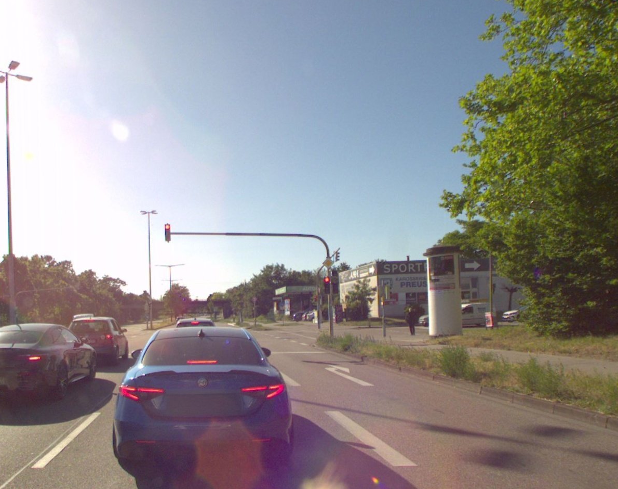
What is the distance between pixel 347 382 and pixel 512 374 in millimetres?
3248

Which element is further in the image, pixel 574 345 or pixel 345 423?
pixel 574 345

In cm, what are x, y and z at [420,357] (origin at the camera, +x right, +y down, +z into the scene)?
(266, 288, 1357)

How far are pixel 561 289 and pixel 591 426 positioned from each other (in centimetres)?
969

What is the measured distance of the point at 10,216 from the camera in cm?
2358

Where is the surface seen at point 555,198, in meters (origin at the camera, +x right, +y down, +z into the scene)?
(6.68, -1.15, 16.69)

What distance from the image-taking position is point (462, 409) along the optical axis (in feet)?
28.4

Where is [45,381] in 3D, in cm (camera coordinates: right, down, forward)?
(-469, 236, 799)

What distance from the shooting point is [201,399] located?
443 cm

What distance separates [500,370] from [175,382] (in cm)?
767

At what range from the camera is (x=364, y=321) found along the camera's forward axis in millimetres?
54625

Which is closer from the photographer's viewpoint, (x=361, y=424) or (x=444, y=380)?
(x=361, y=424)

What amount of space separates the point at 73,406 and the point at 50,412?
0.56 metres

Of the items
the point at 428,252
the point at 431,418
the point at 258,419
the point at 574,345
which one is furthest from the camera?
the point at 428,252

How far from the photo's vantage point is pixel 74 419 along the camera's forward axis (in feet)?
22.0

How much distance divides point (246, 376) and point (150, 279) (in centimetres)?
5749

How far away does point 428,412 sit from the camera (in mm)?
8166

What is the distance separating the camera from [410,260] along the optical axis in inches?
2323

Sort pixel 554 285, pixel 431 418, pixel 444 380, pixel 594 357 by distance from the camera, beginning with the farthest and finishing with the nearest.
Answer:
pixel 554 285 > pixel 594 357 > pixel 444 380 > pixel 431 418

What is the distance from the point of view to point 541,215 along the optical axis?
19201 mm

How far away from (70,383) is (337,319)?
48.5 m

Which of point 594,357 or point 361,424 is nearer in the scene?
point 361,424

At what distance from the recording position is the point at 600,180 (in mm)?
16319
